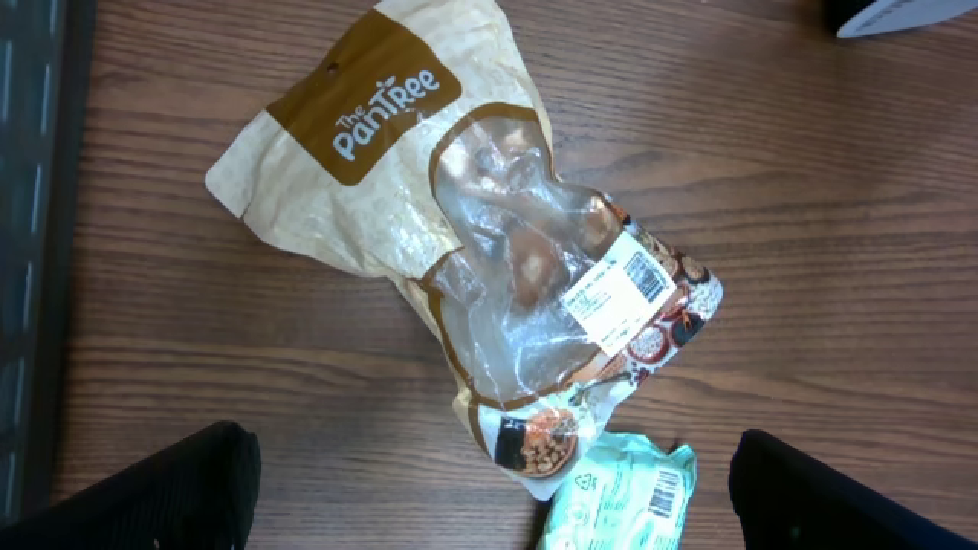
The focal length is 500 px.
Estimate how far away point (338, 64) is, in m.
0.216
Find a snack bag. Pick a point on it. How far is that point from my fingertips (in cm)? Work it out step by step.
Where the fingertips would meet: pixel (485, 451), depth ≈ 9.5 cm
Snack bag: pixel (385, 174), depth ≈ 19.8 cm
Forward = object depth - fingertip depth = 19.8 - 9.5 = 10.3 cm
Right of the fingertips ≈ -4.1 cm
Down from the fingertips ≈ -7.4 cm
Distance = sqrt(forward^2 + right^2 + down^2) = sqrt(10.3^2 + (-4.1)^2 + (-7.4)^2) = 13.3 cm
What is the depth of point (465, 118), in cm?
21.2
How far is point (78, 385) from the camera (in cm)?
22.8
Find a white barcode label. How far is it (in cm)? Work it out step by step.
Position in the image: (622, 291)
Opposite edges: (585, 330), (653, 259)
Apparent size = sqrt((653 - 585)^2 + (330 - 259)^2) = 98 px
Actual size ≈ 4.7 cm
Distance = focal length * actual size / apparent size = 500 * 4.7 / 98 = 24.0 cm
